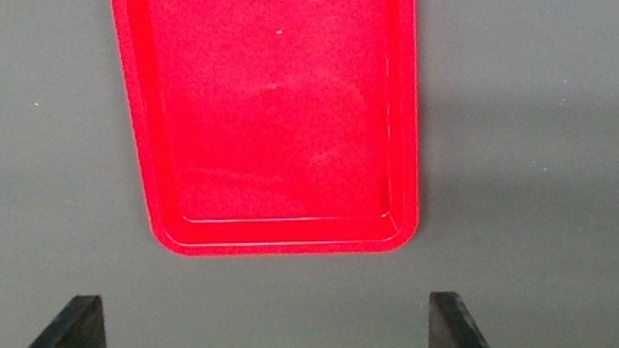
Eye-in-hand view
the red tray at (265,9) distance from fingertips (m)	0.382
